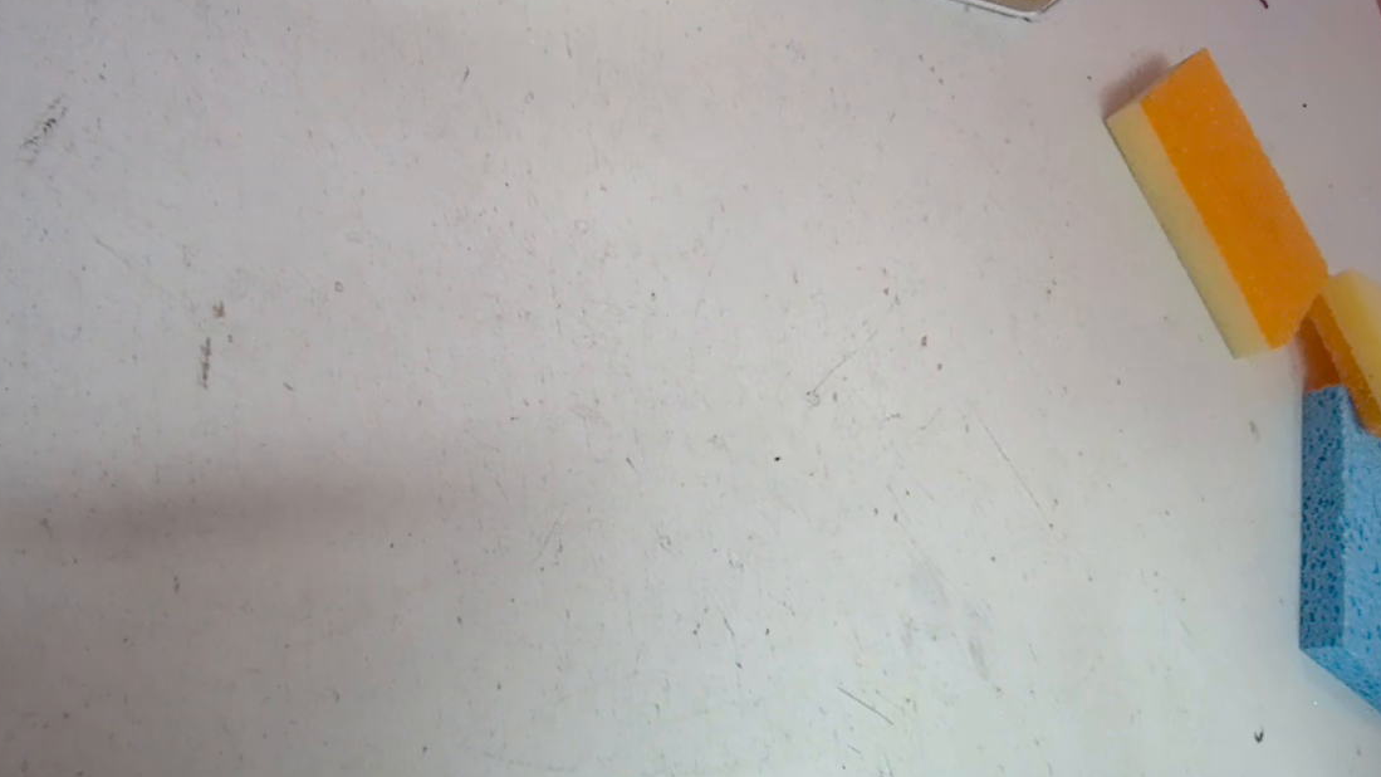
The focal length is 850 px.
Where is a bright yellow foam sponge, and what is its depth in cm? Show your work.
Location: (1186, 141)
Edge pixels: (1155, 84), (1293, 334)
Apparent size = √((1293 − 1155)² + (334 − 84)²) = 286 px
True size ≈ 11.6 cm
Depth = focal length × true size ÷ apparent size = 850 × 11.6 ÷ 286 = 34.5 cm
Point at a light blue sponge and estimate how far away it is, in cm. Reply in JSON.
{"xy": [1371, 591], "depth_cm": 34.8}
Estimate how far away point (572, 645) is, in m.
0.200
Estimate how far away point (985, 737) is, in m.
0.254
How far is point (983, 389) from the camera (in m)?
0.289
